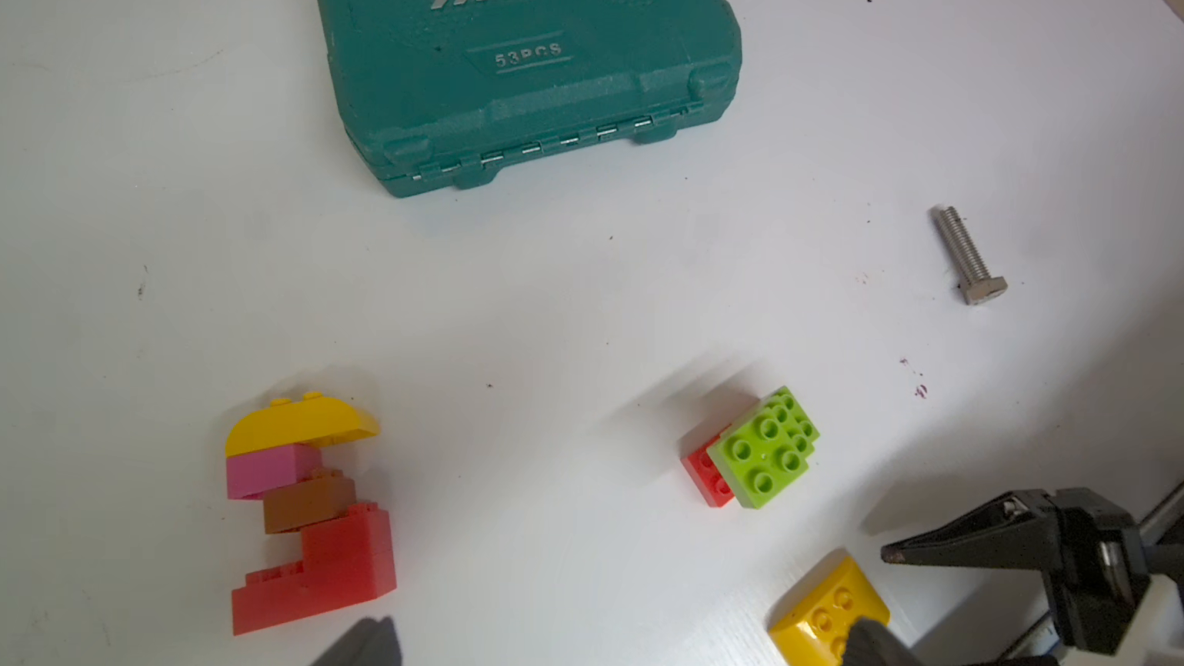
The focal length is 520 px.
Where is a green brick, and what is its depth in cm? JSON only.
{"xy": [763, 450], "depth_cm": 24.7}
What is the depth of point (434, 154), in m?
0.292
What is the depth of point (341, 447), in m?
0.286
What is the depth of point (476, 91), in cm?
28.9
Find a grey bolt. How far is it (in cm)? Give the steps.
Location: (984, 287)
Edges: (949, 206), (989, 299)
Size in pixels = sqrt((989 - 949)^2 + (299 - 206)^2) = 101 px
Real size ≈ 6.5 cm
Depth = focal length * real size / size in pixels = 520 * 6.5 / 101 = 33.5 cm
